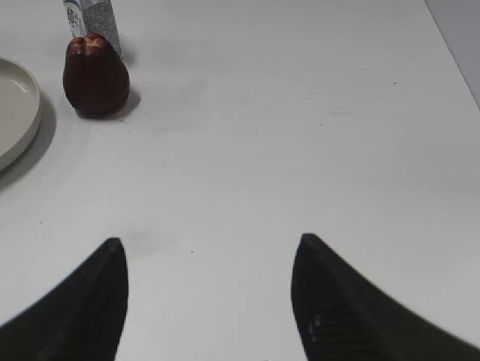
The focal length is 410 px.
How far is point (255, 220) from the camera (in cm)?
35.3
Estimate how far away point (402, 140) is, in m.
0.396
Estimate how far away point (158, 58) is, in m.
0.503
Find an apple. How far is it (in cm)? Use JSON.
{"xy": [95, 74], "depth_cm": 40.1}
